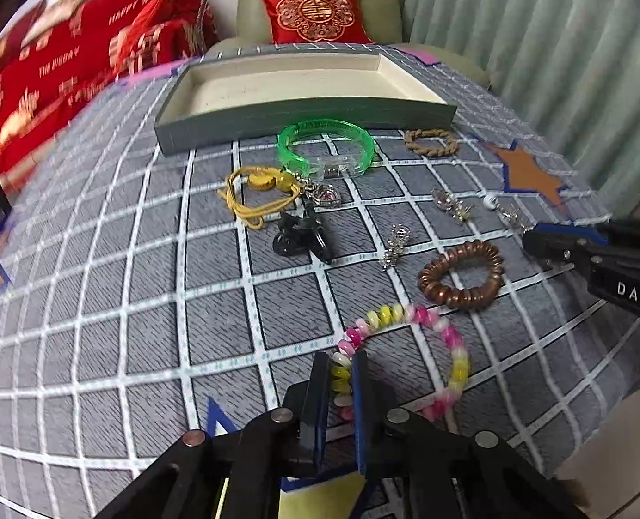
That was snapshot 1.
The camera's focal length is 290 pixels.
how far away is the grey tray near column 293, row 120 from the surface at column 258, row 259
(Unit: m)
0.139
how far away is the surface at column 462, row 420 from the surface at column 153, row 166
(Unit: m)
0.288
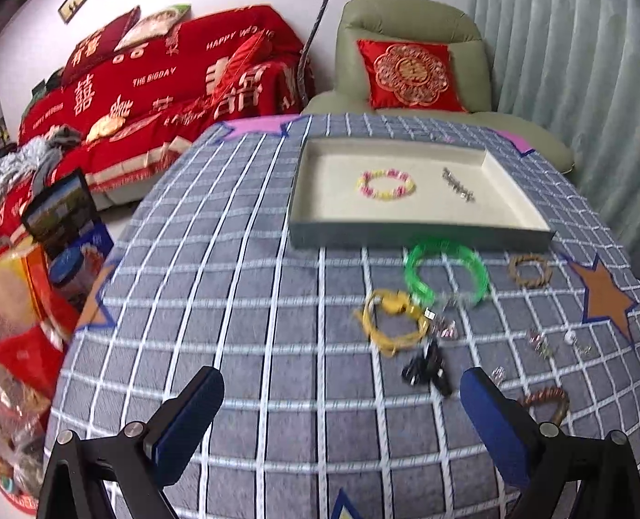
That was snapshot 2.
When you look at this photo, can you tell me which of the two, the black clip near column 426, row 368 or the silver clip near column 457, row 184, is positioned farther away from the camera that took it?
silver clip
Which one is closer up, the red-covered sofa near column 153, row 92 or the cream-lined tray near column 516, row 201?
cream-lined tray
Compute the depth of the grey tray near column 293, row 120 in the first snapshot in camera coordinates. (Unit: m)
0.227
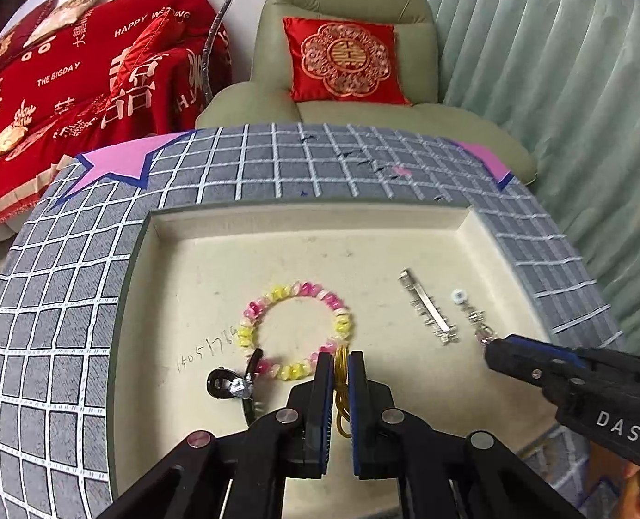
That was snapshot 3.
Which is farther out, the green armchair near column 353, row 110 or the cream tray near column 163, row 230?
green armchair
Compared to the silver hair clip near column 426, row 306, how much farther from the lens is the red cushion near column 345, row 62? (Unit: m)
0.582
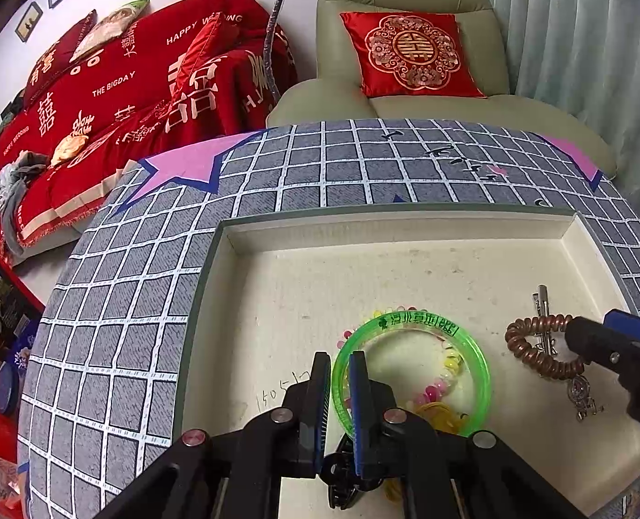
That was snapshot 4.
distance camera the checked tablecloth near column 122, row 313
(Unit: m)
0.190
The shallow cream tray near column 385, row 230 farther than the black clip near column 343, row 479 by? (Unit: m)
0.101
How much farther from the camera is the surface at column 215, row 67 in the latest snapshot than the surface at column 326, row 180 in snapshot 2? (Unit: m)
0.225
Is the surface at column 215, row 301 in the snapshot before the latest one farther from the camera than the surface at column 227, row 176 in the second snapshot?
No
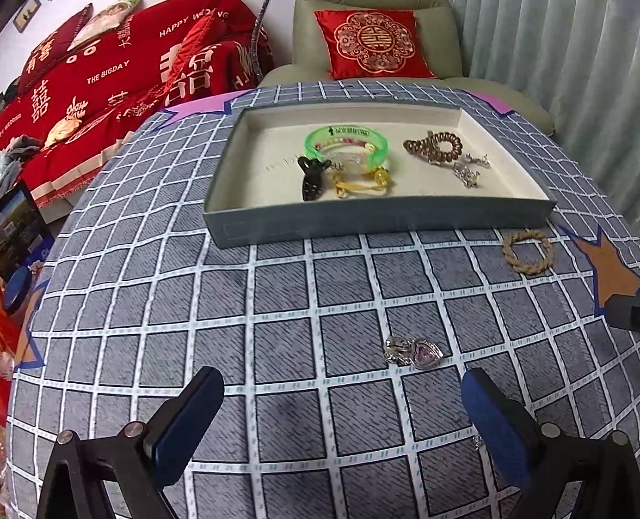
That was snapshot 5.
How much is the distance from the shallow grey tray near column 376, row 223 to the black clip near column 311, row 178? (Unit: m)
0.072
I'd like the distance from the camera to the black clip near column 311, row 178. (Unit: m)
0.233
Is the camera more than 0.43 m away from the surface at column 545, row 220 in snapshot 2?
No
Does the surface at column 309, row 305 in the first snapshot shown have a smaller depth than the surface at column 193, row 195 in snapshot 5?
Yes
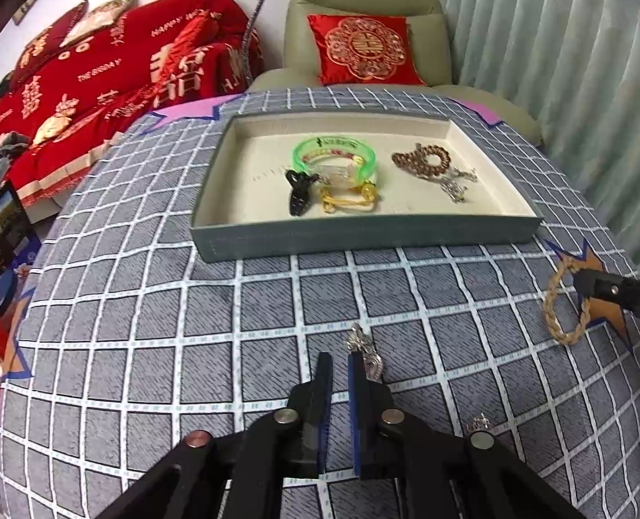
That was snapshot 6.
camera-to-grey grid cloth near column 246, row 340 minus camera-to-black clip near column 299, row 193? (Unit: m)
-0.070
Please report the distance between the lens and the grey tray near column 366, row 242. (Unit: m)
0.201
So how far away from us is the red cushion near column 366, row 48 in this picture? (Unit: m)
0.857
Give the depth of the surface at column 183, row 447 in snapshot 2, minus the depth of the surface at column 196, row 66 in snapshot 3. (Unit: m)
-0.601
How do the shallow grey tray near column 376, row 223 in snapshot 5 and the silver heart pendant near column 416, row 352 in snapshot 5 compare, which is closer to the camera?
silver heart pendant
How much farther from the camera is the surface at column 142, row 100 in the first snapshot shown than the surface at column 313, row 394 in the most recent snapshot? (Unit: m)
0.235
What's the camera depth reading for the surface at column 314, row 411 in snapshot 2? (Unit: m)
0.167
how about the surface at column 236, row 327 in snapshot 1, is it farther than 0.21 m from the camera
No
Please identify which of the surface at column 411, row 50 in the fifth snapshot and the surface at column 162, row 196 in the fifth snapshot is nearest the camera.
surface at column 162, row 196 in the fifth snapshot
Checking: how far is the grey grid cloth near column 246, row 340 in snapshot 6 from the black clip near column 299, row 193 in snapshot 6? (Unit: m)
0.127
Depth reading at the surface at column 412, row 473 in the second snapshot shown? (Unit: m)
0.132
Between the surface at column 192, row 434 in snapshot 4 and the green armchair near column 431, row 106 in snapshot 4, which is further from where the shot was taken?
green armchair near column 431, row 106 in snapshot 4
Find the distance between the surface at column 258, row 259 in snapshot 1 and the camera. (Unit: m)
0.159
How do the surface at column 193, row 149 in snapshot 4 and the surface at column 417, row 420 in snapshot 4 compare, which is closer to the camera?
surface at column 417, row 420 in snapshot 4
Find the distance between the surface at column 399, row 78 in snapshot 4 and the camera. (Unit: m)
0.722
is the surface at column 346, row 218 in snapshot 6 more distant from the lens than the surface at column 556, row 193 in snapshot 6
No
